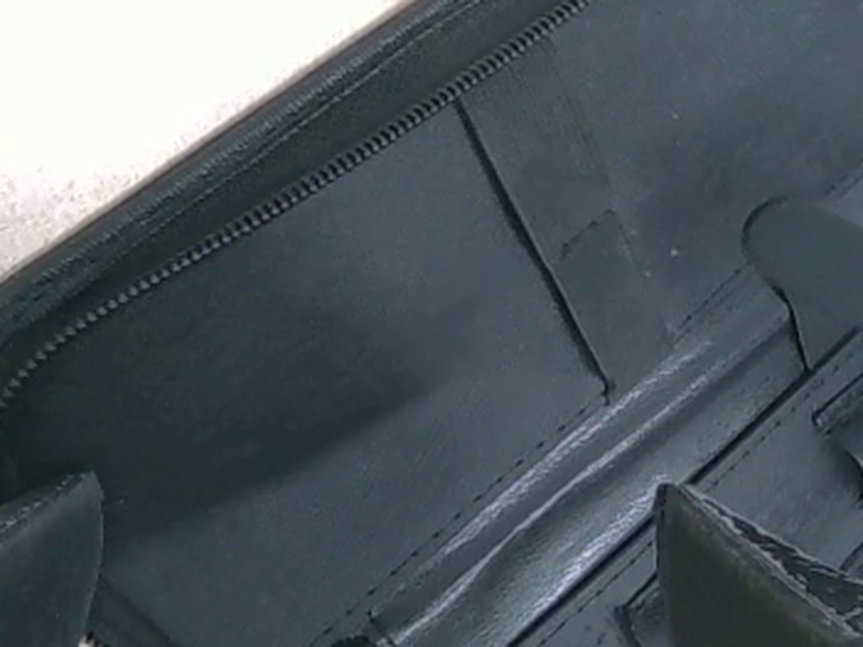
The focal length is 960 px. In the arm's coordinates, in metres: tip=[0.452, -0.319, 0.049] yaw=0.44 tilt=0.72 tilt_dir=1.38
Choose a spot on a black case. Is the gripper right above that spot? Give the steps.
Black case: at (379, 370)
Going straight down, the gripper lands at: (319, 450)
Error right in the image ≈ 0.012 m
Error up in the image ≈ 0.013 m
Image right, in the arm's axes = (cos(yaw), sin(yaw)) = (cos(0.44), sin(0.44)) = (0.905, 0.426)
Image up, in the arm's axes = (-sin(yaw), cos(yaw)) = (-0.426, 0.905)
Move = error right × image right + error up × image up = 0.012 × (0.905, 0.426) + 0.013 × (-0.426, 0.905) = (0.005, 0.017) m
New position = tip + move = (0.452, -0.319) + (0.005, 0.017) = (0.457, -0.302) m
Distance to move = √(0.005² + 0.017²) = 0.018 m
Lined up (within 0.02 m)? 0.018 < 0.02, so yes
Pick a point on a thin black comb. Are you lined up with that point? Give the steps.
Thin black comb: at (822, 257)
Going straight down, the gripper lands at: (319, 450)
Error right in the image ≈ 0.118 m
Error up in the image ≈ 0.026 m
Image right, in the arm's axes = (cos(yaw), sin(yaw)) = (cos(0.44), sin(0.44)) = (0.905, 0.426)
Image up, in the arm's axes = (-sin(yaw), cos(yaw)) = (-0.426, 0.905)
Move = error right × image right + error up × image up = 0.118 × (0.905, 0.426) + 0.026 × (-0.426, 0.905) = (0.096, 0.074) m
New position = tip + move = (0.452, -0.319) + (0.096, 0.074) = (0.548, -0.245) m
Distance to move = √(0.096² + 0.074²) = 0.121 m
Lined up (within 0.02 m)? 0.121 ≥ 0.02, so no
